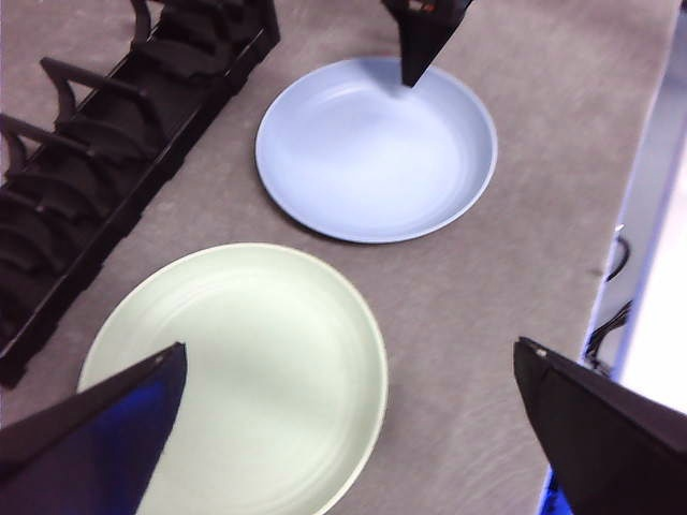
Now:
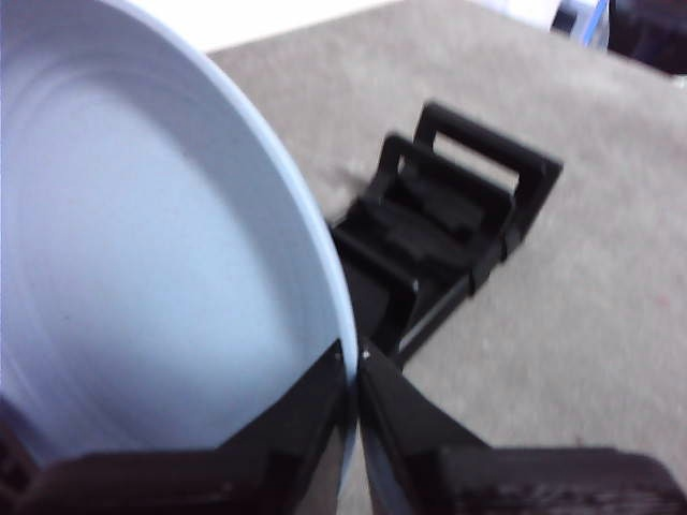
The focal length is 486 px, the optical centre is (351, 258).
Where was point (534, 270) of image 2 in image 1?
[286, 59]
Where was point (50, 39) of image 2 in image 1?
out of view
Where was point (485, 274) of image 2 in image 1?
[243, 72]
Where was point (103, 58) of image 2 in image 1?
out of view
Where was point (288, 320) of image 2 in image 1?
out of view
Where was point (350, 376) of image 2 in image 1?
on the gripper
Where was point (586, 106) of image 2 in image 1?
out of view
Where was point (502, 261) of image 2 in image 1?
[260, 59]
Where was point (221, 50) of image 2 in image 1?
out of view
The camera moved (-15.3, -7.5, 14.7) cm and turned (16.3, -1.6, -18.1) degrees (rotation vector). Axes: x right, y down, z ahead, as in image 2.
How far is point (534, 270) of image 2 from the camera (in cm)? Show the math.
In image 1: (286, 59)
Lens distortion: small
Corrected for the turn = (286, 59) rotated by (-16.3, 1.6, 18.1) degrees = (343, 198)
Shift in x = 343 − 534 = -191 px
Pixels from centre = 343 − 351 = -8 px
Depth = (focal length × move right − pixels from centre × move ahead) ÷ shift = (486 × (-15.3) − (-8) × 14.7) ÷ (-191) = (-7435.8 − (-117.6)) ÷ (-191) = -7318.2 ÷ (-191) = 38.3 cm
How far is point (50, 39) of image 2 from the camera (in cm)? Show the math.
In image 1: out of view, so can't triangulate
Estimated depth ≈ 13.7 cm
